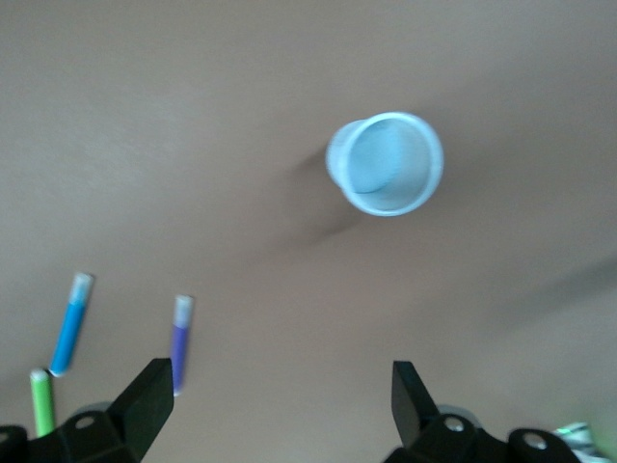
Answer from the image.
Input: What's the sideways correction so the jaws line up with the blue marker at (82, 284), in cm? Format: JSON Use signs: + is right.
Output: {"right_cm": -24.5}
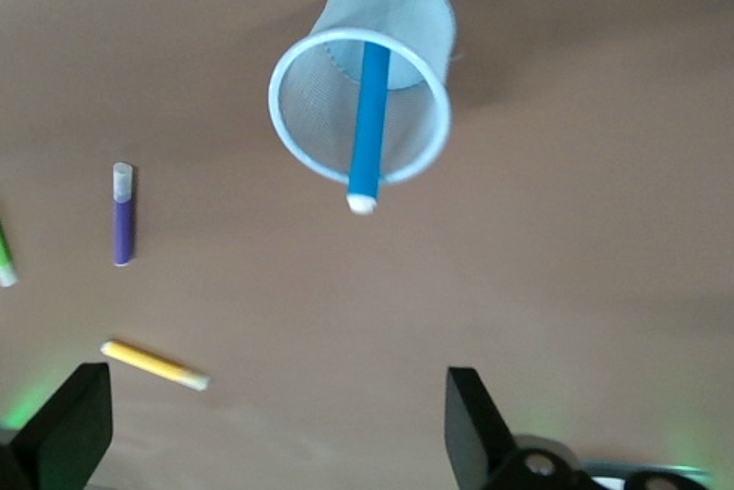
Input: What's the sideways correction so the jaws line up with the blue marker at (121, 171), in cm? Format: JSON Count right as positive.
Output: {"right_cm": -15.8}
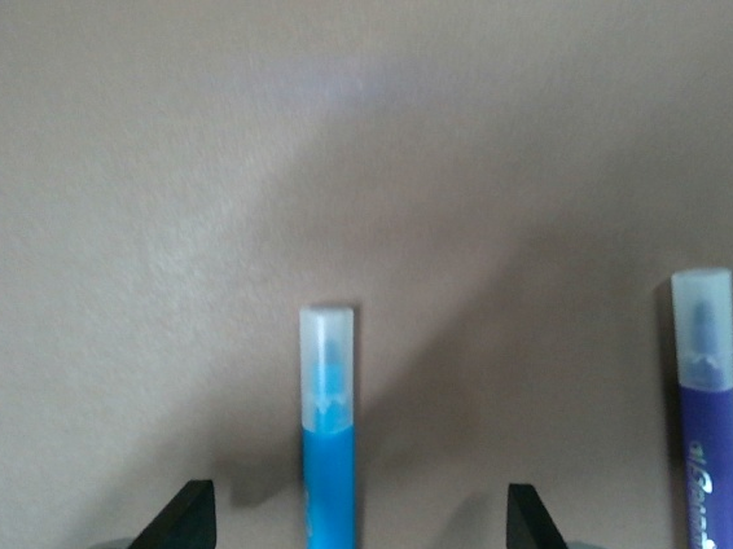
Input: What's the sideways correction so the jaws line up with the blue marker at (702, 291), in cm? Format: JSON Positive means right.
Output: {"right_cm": 10.1}
